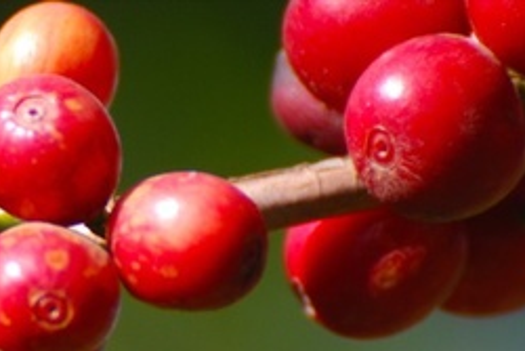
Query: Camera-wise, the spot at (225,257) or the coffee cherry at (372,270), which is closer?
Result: spot at (225,257)
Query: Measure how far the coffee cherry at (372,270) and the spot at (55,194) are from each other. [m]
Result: 0.037
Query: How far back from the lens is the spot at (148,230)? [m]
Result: 0.209
